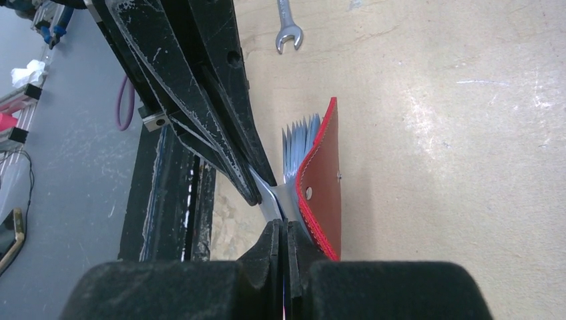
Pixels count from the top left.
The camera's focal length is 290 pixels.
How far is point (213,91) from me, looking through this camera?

15.5 cm

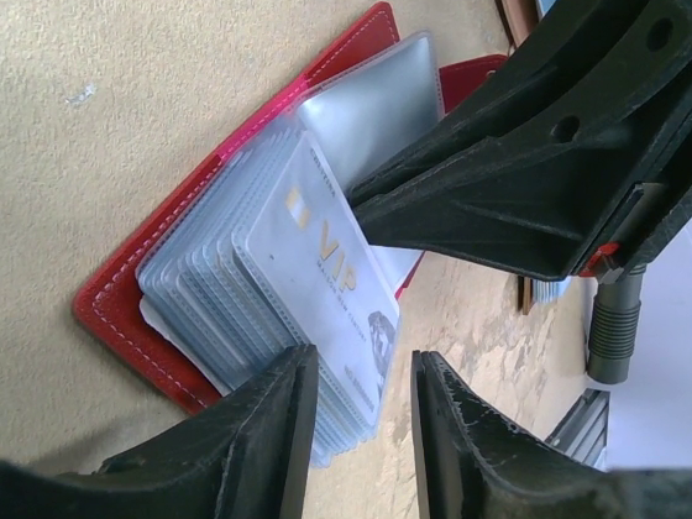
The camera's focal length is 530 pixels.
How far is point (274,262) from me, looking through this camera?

14.2 cm

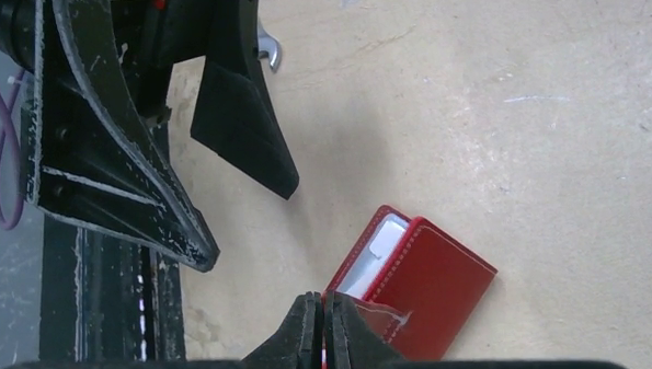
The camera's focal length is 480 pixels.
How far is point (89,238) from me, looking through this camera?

40.4 cm

